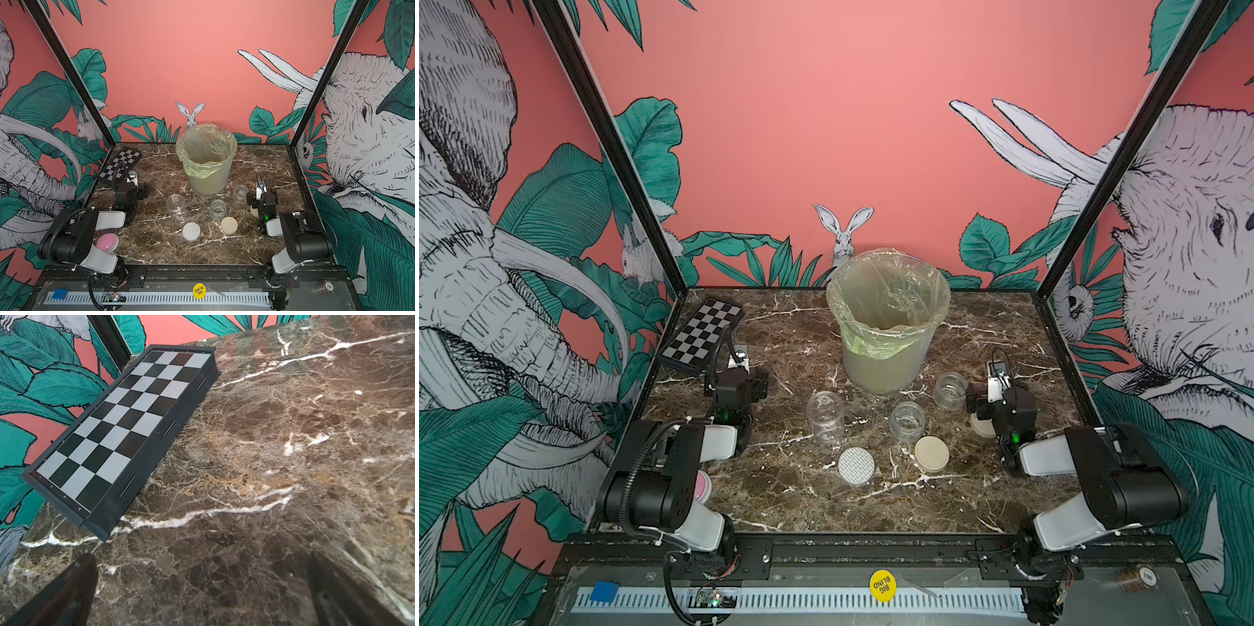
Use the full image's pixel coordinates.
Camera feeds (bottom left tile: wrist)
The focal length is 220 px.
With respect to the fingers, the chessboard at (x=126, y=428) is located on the left.
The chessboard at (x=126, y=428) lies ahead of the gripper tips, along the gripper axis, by 6.2 inches.
